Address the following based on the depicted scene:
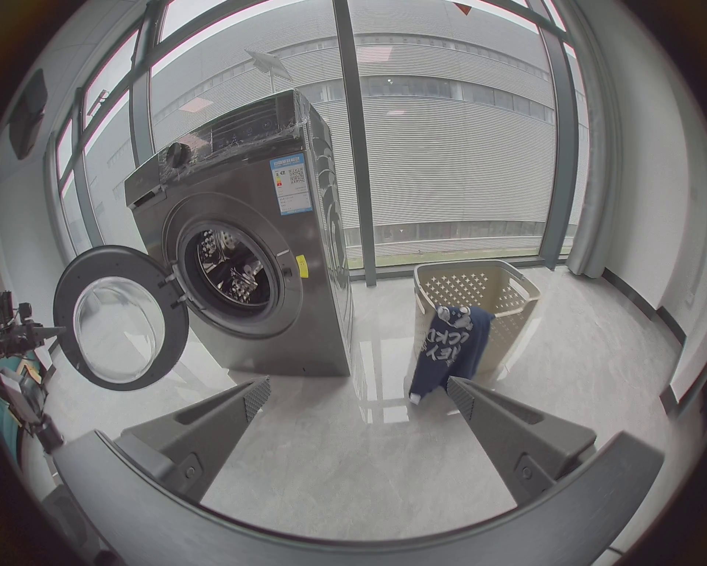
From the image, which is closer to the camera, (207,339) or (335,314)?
(335,314)

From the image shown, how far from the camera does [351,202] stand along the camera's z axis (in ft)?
3.415

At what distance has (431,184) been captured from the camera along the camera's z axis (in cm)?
101.3

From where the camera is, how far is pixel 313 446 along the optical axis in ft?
1.534

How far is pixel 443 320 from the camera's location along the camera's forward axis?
0.423 metres

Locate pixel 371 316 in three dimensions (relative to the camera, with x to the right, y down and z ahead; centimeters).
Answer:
(9.0, 17.2, 95.7)

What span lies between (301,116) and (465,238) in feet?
4.139

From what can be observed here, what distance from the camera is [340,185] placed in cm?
99.4

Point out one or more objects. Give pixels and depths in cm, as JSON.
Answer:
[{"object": "basket", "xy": [479, 295], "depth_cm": 68.4}, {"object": "garment", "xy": [450, 349], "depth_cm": 44.6}]

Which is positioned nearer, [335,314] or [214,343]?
[335,314]

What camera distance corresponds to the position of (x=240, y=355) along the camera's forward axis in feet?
2.082

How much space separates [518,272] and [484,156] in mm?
856

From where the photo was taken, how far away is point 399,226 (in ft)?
3.789

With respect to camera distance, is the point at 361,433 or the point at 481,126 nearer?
the point at 361,433

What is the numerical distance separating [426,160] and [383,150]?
250mm

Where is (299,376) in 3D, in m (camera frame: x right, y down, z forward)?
(-0.214, 0.367, 0.688)

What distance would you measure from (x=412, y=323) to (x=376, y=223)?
2.081 feet

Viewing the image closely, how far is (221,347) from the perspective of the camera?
61.9 centimetres
